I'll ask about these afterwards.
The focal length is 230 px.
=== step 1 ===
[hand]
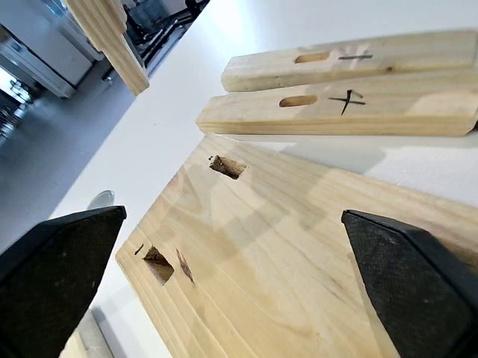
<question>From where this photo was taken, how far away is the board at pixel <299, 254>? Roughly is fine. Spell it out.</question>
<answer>Five inches</answer>
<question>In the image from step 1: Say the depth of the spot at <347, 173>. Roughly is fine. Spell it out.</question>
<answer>Five inches</answer>
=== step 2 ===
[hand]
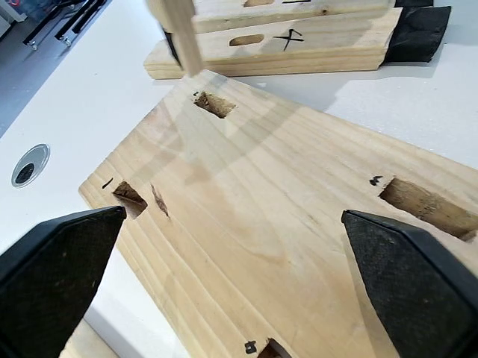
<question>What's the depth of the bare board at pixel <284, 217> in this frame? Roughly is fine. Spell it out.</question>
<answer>Five inches</answer>
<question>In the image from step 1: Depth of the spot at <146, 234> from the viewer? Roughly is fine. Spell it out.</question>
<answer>Seven inches</answer>
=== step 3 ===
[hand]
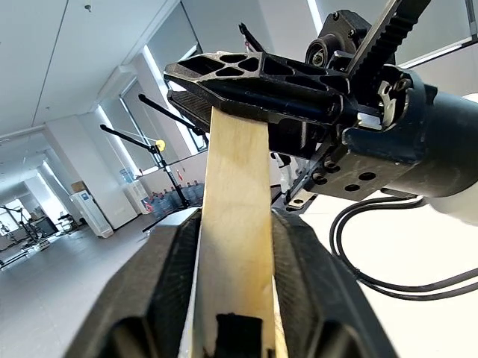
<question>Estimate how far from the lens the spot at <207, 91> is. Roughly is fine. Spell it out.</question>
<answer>Four inches</answer>
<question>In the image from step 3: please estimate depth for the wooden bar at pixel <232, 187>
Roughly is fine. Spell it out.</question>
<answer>Four inches</answer>
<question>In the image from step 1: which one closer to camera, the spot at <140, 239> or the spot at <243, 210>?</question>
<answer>The spot at <243, 210></answer>
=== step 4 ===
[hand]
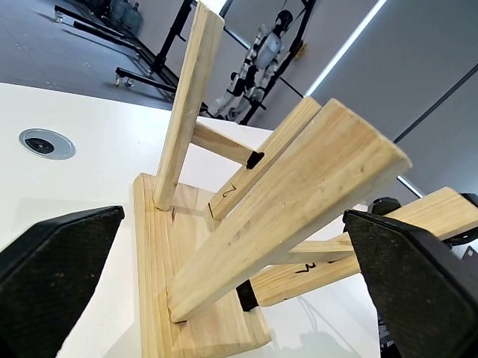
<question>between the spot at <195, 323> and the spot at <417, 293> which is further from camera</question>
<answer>The spot at <195, 323></answer>
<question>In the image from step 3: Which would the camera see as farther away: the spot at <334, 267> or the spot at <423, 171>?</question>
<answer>The spot at <423, 171></answer>
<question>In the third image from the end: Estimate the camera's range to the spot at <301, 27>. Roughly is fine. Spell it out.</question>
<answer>Seven inches</answer>
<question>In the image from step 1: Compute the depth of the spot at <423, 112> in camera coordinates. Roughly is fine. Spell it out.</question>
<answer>Five inches</answer>
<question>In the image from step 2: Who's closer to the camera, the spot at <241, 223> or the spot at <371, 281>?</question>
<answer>The spot at <371, 281></answer>
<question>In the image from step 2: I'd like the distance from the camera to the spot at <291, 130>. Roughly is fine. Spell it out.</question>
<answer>Five inches</answer>
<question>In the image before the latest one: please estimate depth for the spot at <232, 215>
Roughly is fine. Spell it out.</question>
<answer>Four inches</answer>
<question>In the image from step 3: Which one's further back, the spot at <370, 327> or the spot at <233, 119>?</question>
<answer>The spot at <233, 119></answer>
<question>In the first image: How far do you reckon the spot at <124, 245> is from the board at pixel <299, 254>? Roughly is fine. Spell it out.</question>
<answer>Six inches</answer>
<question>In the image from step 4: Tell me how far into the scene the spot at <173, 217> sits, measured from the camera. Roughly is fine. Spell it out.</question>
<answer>Eleven inches</answer>
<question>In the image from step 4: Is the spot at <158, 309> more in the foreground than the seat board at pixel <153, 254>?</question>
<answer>Yes</answer>
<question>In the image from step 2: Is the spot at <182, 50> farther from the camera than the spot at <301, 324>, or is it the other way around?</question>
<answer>The spot at <182, 50></answer>
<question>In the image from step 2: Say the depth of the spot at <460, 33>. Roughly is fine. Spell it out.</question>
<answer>Six inches</answer>
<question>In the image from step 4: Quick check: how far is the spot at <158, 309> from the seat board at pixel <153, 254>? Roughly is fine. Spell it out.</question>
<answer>Two inches</answer>
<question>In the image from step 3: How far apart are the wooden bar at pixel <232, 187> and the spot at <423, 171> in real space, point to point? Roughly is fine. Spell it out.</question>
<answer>Four inches</answer>
